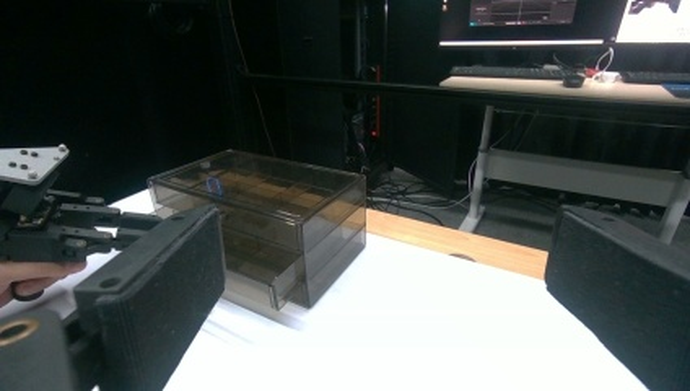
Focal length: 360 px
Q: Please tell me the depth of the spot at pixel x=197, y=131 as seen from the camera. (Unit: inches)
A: Maybe 55.4 inches.
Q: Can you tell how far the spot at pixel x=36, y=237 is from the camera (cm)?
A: 30.0 centimeters or so.
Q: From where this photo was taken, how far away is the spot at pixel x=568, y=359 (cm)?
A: Close to 31.0 centimeters.
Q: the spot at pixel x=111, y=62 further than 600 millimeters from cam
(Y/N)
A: Y.
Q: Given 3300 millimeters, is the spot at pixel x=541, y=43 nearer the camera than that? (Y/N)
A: Y.
